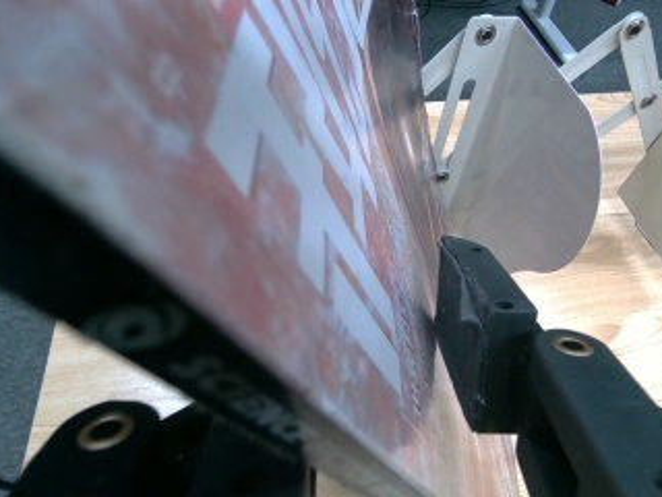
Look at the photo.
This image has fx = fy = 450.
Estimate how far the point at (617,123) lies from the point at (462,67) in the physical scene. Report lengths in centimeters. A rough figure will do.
12
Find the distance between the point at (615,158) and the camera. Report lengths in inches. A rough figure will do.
14
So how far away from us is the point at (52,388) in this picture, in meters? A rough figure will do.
0.25
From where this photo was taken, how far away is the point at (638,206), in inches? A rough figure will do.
12
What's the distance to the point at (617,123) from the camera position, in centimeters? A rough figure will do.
26
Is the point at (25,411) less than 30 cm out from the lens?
nope
